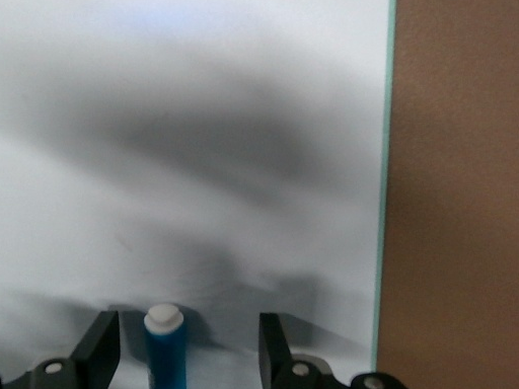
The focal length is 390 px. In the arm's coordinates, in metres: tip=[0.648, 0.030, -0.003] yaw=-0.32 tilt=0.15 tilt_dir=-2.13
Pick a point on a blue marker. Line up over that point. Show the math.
Blue marker: pixel (165, 367)
Spot straight below the gripper: (191, 333)
Offset right in the picture ≈ -0.009 m
Offset up in the picture ≈ -0.006 m
Picture right, in the arm's axes = (cos(yaw), sin(yaw)) = (cos(-0.32), sin(-0.32)) = (0.949, -0.315)
Picture up, in the arm's axes = (-sin(yaw), cos(yaw)) = (0.315, 0.949)
Move = offset right × picture right + offset up × picture up = -0.009 × (0.949, -0.315) + (-0.006) × (0.315, 0.949) = (-0.010, -0.003) m
New position = tip + move = (0.648, 0.030) + (-0.010, -0.003) = (0.638, 0.027) m
Distance to move = √((-0.010)² + (-0.003)²) = 0.010 m
Lined up before moving (within 0.02 m)? 0.010 < 0.02, so yes
